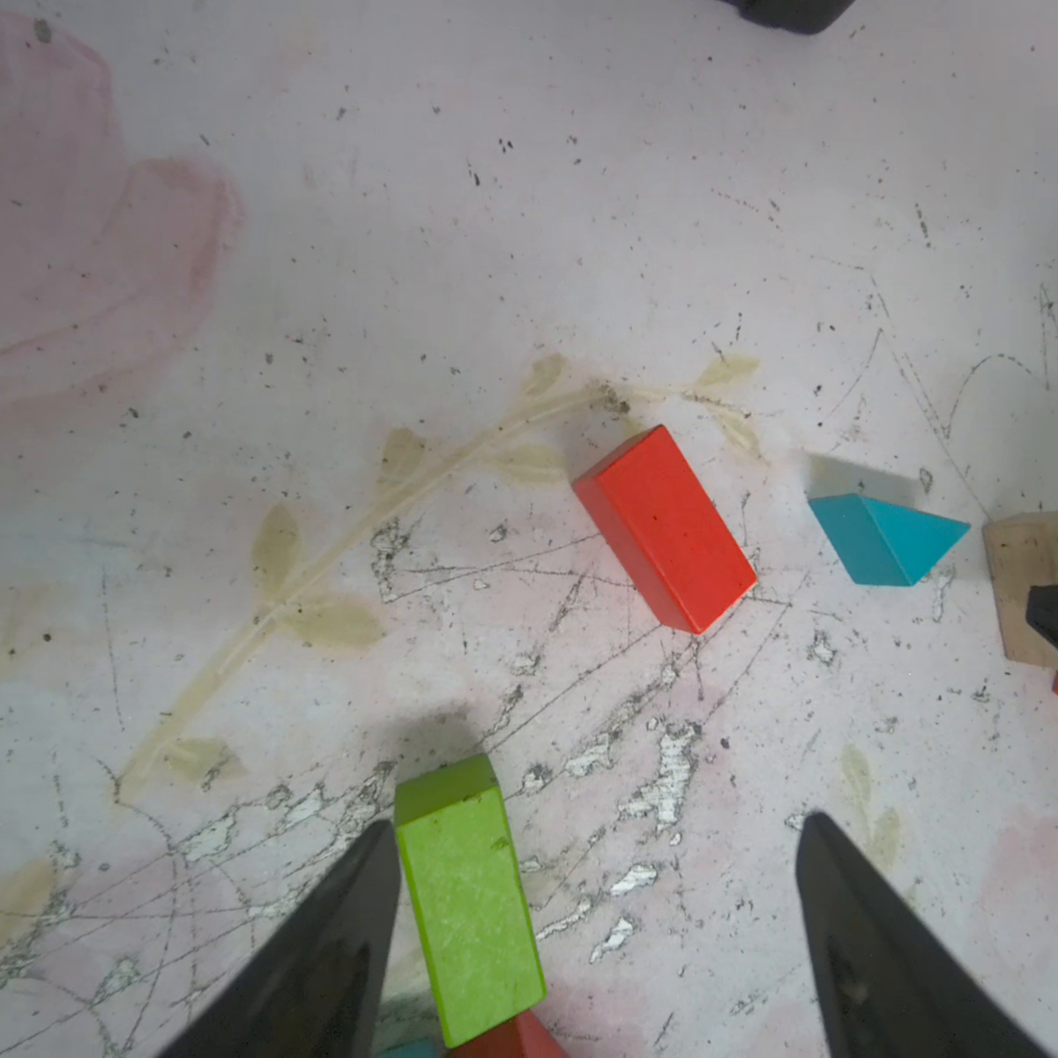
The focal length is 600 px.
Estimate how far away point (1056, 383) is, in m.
0.298
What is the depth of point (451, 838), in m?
0.165
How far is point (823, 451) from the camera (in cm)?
24.9
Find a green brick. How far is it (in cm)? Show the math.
Location: (473, 897)
Edges: (415, 913), (522, 888)
Span in the image = √((522 − 415)² + (913 − 888)²) = 110 px
True span ≈ 2.9 cm
Distance = focal length × true span / span in the image = 600 × 2.9 / 110 = 15.8 cm
